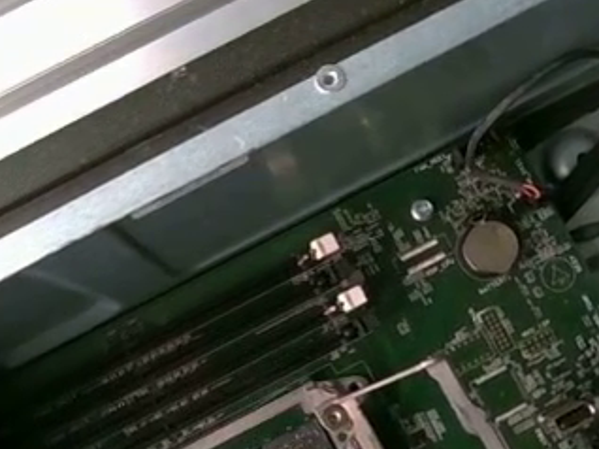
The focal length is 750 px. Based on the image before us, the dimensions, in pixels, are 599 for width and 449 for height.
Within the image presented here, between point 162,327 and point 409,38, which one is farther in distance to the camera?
point 162,327

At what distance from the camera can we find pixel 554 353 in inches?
10.64

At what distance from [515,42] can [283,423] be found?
148 mm

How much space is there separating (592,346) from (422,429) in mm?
69

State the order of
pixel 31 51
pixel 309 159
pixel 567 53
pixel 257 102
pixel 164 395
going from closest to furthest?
pixel 257 102
pixel 309 159
pixel 567 53
pixel 164 395
pixel 31 51

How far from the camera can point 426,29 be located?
0.132 metres

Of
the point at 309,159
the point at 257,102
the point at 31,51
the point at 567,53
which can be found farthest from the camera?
the point at 31,51

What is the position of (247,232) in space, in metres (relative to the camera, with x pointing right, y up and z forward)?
(-0.017, -0.003, 0.251)

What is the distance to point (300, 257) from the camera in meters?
0.272

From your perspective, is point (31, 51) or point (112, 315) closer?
point (112, 315)

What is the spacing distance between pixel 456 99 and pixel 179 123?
11.7 centimetres

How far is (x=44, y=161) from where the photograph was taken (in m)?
0.128

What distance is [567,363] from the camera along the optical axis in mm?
270

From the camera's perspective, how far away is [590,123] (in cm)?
30.0

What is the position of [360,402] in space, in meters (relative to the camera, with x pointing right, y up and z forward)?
(0.022, -0.064, 0.265)

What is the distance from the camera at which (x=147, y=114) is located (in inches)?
5.09

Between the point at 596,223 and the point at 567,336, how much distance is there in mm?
49

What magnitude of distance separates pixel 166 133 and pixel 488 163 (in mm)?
179

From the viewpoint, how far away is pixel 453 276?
0.275 meters

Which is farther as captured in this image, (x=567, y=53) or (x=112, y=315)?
(x=112, y=315)

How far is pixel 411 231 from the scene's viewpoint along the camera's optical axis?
278 millimetres

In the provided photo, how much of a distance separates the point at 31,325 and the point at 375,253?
0.124 meters

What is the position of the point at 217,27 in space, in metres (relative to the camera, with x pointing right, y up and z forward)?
(-0.033, 0.078, 0.306)
